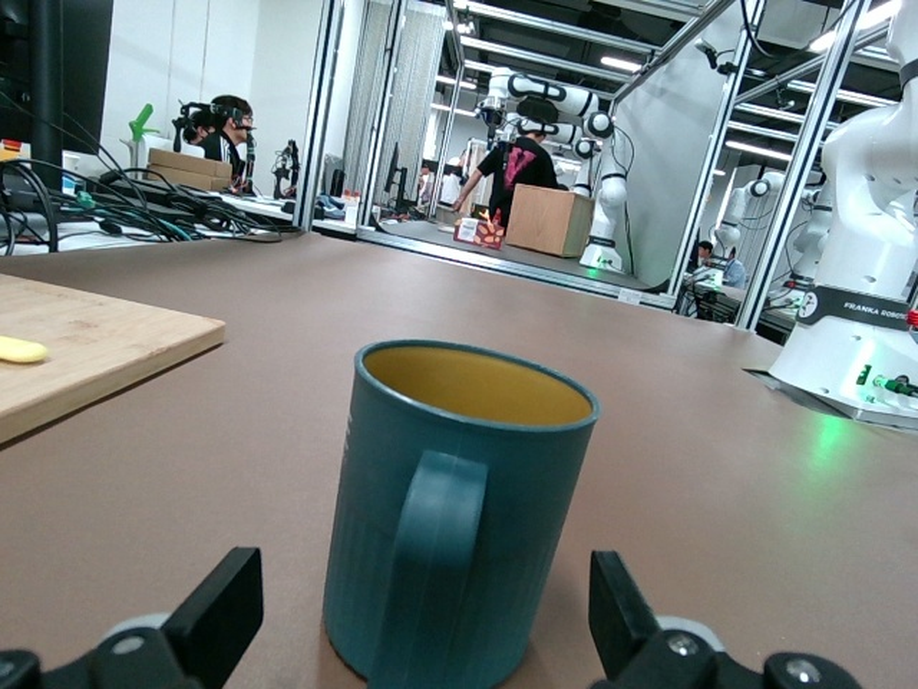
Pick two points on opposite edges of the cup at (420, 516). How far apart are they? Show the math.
Physical size ≈ 7.0 cm
Endpoints: (336, 505), (557, 535)
Apparent size = sqrt((557 - 336)^2 + (535 - 505)^2) = 223 px
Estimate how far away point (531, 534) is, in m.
0.161
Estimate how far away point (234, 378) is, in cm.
39.1
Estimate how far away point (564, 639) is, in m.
0.210
